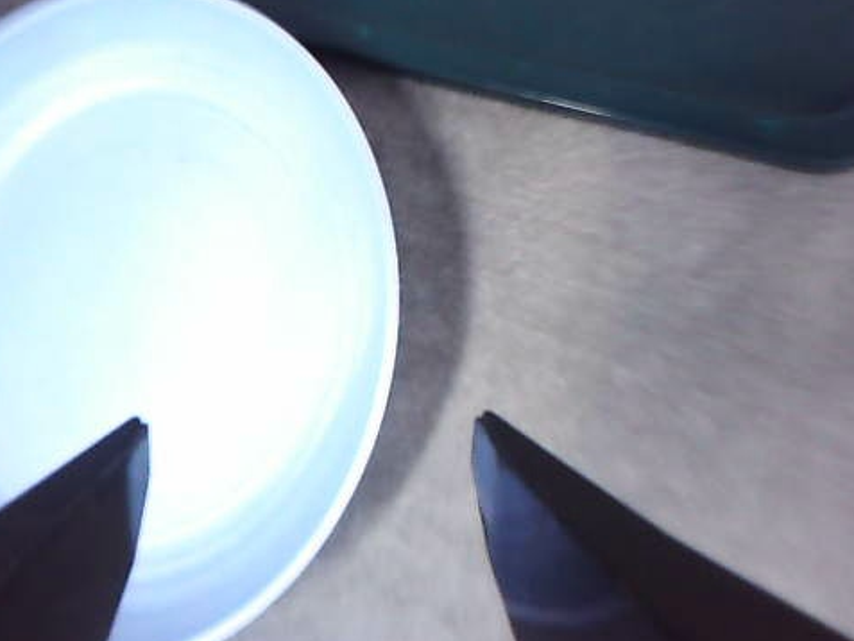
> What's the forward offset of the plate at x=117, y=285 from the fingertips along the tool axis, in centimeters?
13.6 centimeters.
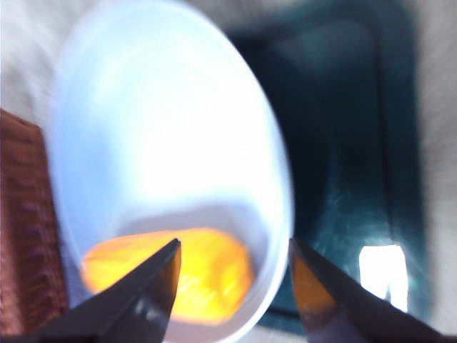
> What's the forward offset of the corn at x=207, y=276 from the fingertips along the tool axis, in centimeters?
2.1 centimeters.
